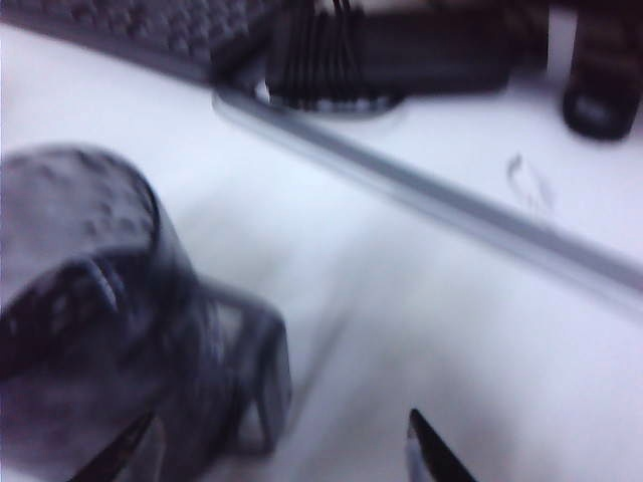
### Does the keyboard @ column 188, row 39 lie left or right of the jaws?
Left

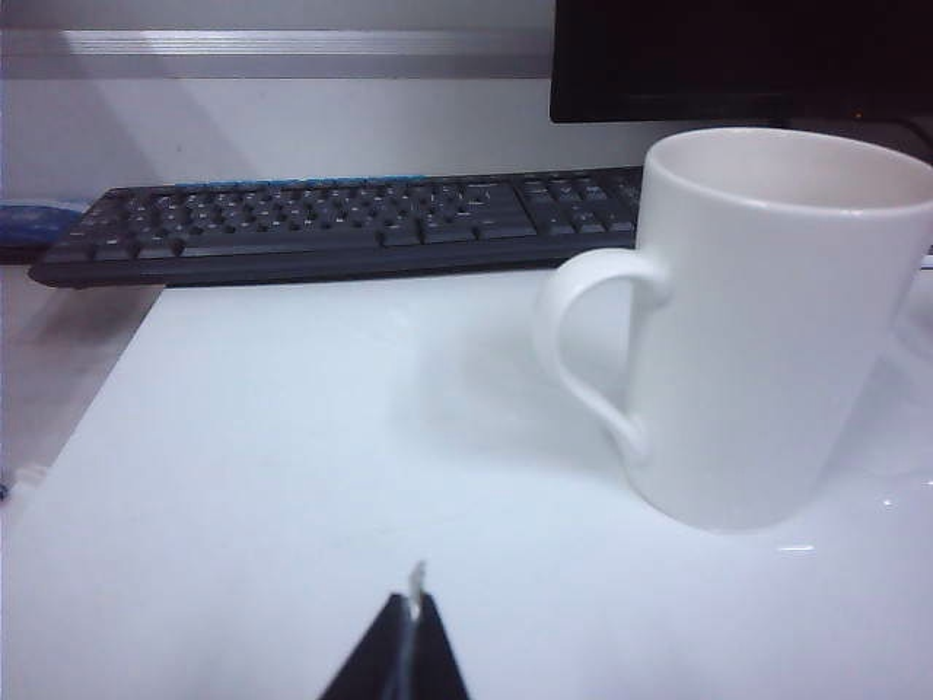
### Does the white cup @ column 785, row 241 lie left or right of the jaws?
Right

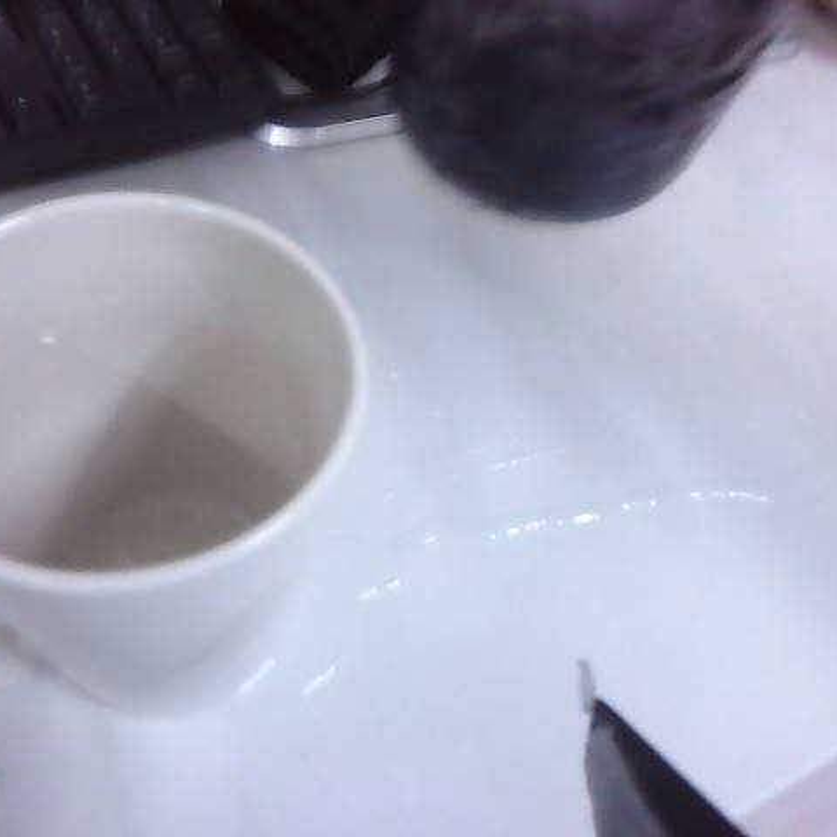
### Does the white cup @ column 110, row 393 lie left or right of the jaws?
Left

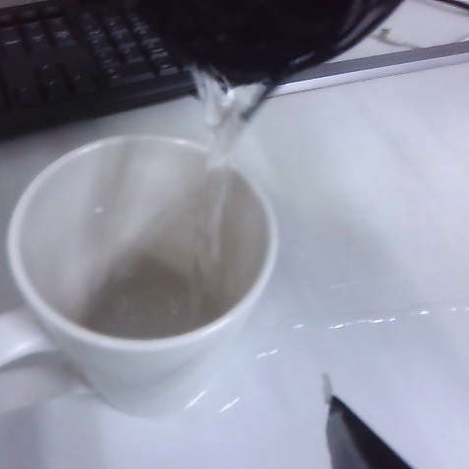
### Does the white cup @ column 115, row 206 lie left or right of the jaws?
Left

